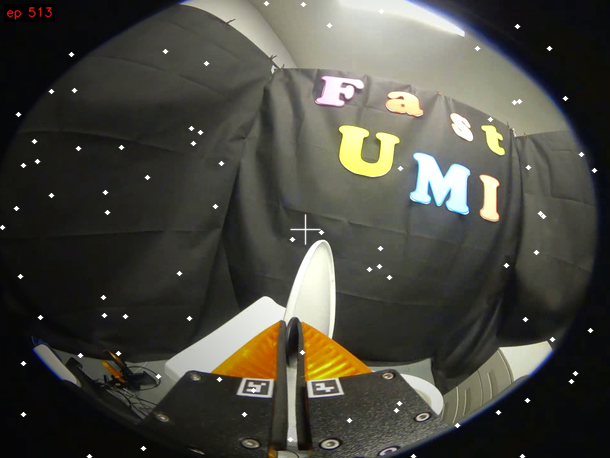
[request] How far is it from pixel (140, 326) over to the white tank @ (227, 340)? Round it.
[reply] 61 centimetres
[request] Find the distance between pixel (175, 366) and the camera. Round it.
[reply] 19 centimetres
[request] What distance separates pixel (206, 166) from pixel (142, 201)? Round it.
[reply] 34 centimetres
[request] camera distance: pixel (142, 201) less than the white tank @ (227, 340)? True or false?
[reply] false
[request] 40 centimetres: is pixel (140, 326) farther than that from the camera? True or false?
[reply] true
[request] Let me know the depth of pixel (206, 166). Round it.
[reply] 79 centimetres
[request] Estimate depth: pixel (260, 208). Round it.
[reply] 100 centimetres
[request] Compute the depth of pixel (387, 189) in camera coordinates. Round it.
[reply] 97 centimetres
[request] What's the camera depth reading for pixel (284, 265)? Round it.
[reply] 102 centimetres
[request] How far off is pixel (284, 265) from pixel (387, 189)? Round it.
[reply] 68 centimetres
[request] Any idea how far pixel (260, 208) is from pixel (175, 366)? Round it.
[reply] 88 centimetres
